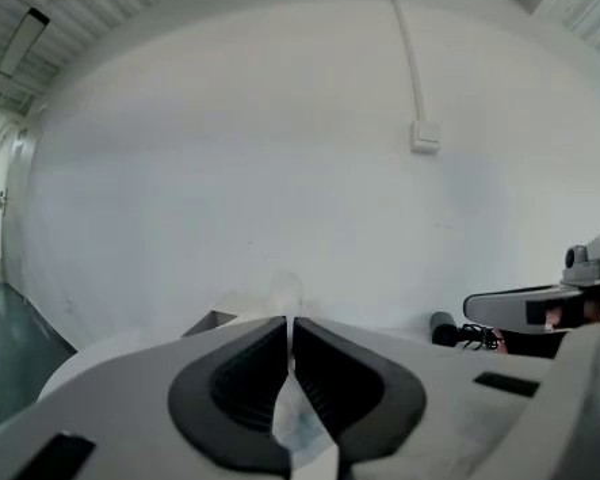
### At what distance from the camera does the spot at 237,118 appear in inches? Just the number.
24.9

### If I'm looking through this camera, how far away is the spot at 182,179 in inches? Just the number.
26.5

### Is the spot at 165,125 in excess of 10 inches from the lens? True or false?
True.

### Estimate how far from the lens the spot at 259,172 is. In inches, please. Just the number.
24.7

